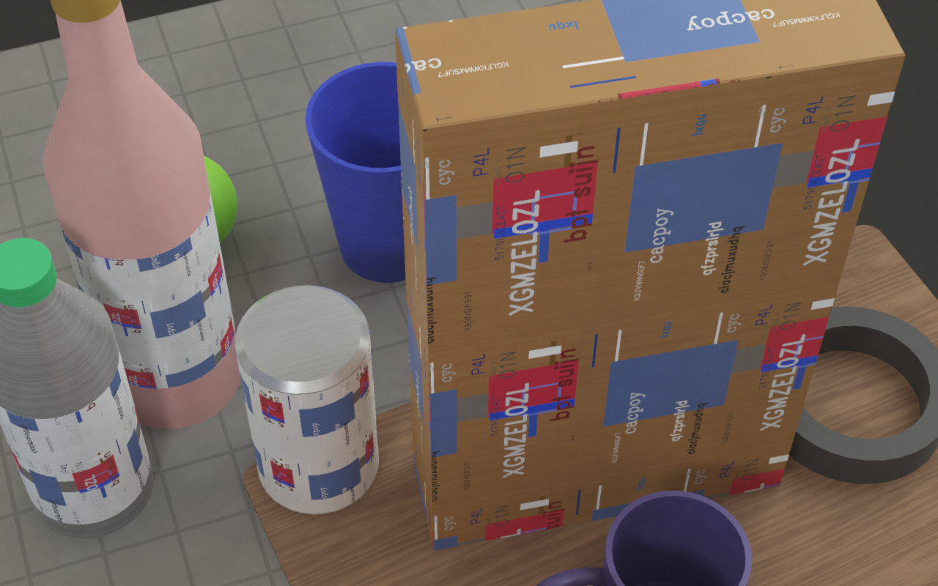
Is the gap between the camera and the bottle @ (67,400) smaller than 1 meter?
yes

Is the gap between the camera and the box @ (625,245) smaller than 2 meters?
yes

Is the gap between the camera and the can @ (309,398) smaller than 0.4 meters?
no

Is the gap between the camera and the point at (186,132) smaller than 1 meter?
yes

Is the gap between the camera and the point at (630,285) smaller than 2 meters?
yes

